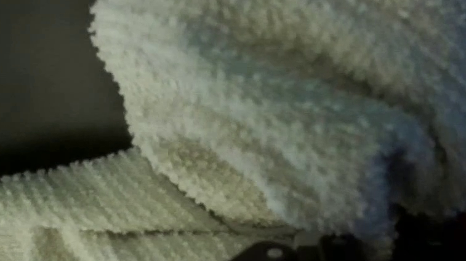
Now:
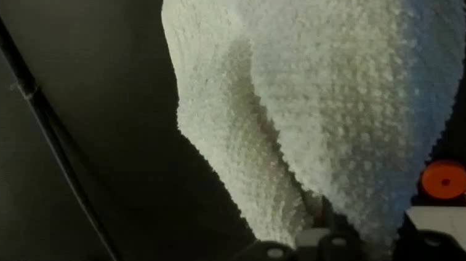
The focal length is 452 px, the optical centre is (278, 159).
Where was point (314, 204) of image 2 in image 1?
moved
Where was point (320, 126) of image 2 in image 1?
moved
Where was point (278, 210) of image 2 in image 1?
moved
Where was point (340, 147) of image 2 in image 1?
moved
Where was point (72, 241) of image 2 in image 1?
out of view
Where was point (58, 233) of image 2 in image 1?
out of view
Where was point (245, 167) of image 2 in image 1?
moved
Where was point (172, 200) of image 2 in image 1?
out of view
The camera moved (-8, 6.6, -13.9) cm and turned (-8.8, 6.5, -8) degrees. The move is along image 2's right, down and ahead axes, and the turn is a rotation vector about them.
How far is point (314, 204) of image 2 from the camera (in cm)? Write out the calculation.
In image 1: it moved, so can't triangulate
Estimated depth ≈ 15.0 cm
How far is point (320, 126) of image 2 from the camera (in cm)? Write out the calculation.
In image 1: it moved, so can't triangulate
Estimated depth ≈ 13.4 cm
